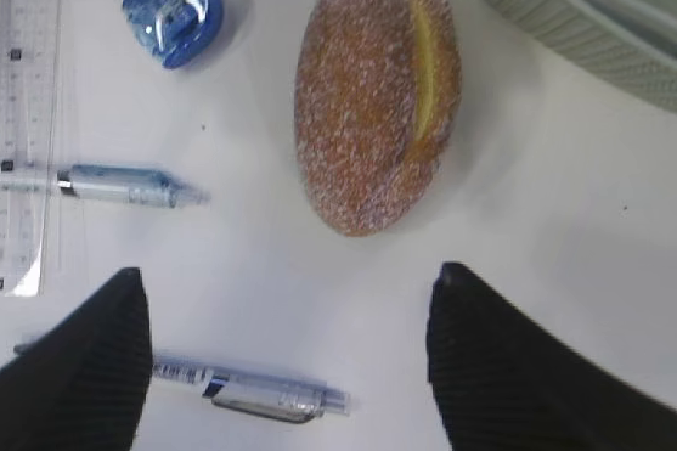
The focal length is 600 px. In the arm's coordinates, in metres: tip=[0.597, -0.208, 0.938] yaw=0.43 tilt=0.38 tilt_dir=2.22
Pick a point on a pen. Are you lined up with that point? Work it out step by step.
Pen: at (58, 181)
Going straight down, the gripper lands at: (303, 202)
Offset right in the image ~ -0.111 m
Offset up in the image ~ 0.006 m
Image right, in the arm's axes = (cos(yaw), sin(yaw)) = (cos(0.43), sin(0.43)) = (0.909, 0.417)
Image up, in the arm's axes = (-sin(yaw), cos(yaw)) = (-0.417, 0.909)
Move = offset right * image right + offset up * image up = -0.111 * (0.909, 0.417) + 0.006 * (-0.417, 0.909) = (-0.103, -0.041) m
Target = tip + move = (0.597, -0.208) + (-0.103, -0.041) = (0.494, -0.249) m
Distance to move = sqrt((-0.103)**2 + (-0.041)**2) = 0.111 m
Lined up (within 0.02 m)? 0.111 >= 0.02, so no
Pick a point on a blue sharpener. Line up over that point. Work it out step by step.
Blue sharpener: at (175, 13)
Going straight down, the gripper lands at: (303, 202)
Offset right in the image ~ -0.055 m
Offset up in the image ~ 0.078 m
Image right, in the arm's axes = (cos(yaw), sin(yaw)) = (cos(0.43), sin(0.43)) = (0.909, 0.417)
Image up, in the arm's axes = (-sin(yaw), cos(yaw)) = (-0.417, 0.909)
Move = offset right * image right + offset up * image up = -0.055 * (0.909, 0.417) + 0.078 * (-0.417, 0.909) = (-0.083, 0.048) m
Target = tip + move = (0.597, -0.208) + (-0.083, 0.048) = (0.514, -0.160) m
Distance to move = sqrt((-0.083)**2 + 0.048**2) = 0.096 m
Already lined up (within 0.02 m)? 0.096 >= 0.02, so no
